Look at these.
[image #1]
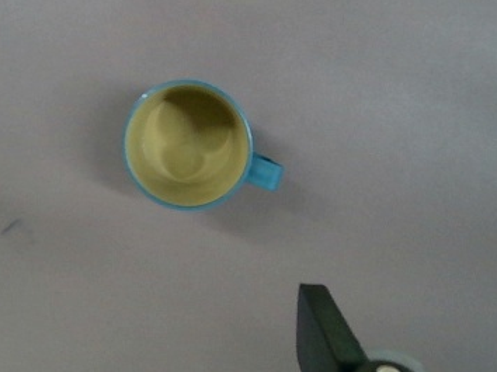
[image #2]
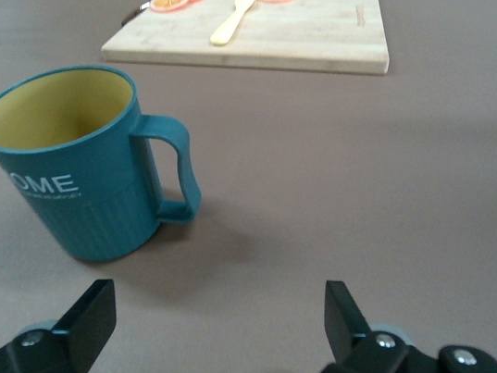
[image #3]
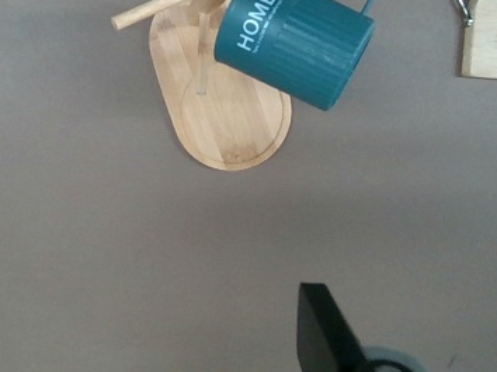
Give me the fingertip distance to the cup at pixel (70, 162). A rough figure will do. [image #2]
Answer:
The cup at pixel (70, 162) is located 0.10 m from the end effector's fingertips.
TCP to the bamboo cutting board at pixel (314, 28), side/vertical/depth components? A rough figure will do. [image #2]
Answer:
In the end effector's own frame, reaching the bamboo cutting board at pixel (314, 28) takes a move of 0.10 m to the right, 0.20 m up and 0.29 m forward.
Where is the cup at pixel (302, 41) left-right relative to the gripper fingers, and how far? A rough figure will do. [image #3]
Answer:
The side offset from the fingertips to the cup at pixel (302, 41) works out to 0.10 m to the right.
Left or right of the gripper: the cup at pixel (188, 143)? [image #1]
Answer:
To center on the cup at pixel (188, 143), the arm must translate right.
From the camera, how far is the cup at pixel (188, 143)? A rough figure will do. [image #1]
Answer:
The cup at pixel (188, 143) sits 0.42 m from the camera.
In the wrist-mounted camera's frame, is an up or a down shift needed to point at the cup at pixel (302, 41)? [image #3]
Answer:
In the wrist camera frame, the gripper points at the cup at pixel (302, 41) by going up.
